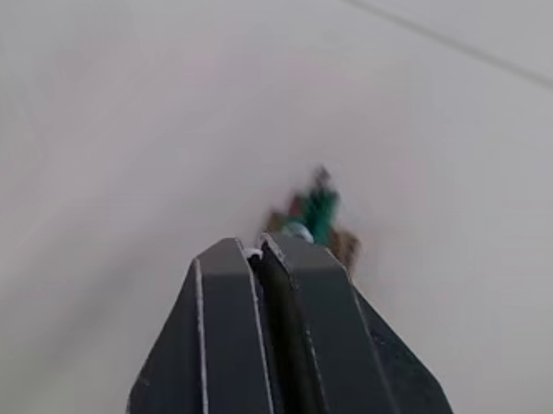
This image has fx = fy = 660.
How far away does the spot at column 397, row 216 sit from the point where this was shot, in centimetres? Roughly 18.9 centimetres from the viewpoint.
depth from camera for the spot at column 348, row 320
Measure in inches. Around 2.8 inches.
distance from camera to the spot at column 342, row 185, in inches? I'd estimate 7.7 inches.
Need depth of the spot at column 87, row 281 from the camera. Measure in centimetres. Looks like 16.6 centimetres.
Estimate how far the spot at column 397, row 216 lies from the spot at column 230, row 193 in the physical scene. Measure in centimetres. About 4.7 centimetres, straight-line.
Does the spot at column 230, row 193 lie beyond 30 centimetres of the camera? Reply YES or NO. NO
